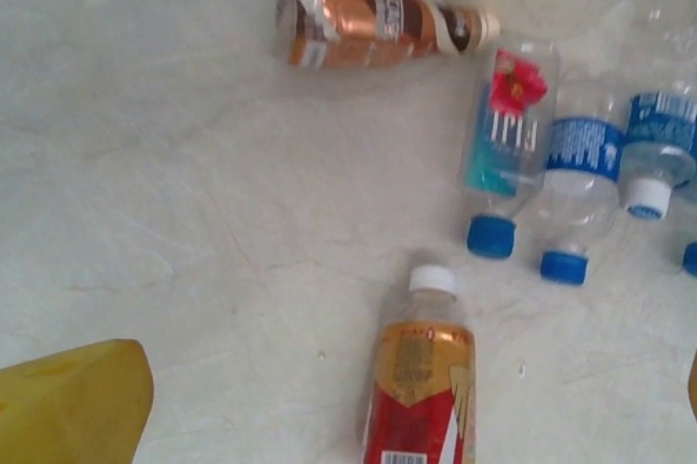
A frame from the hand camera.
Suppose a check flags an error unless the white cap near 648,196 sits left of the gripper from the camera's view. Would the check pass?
no
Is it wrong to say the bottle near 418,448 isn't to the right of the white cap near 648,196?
no
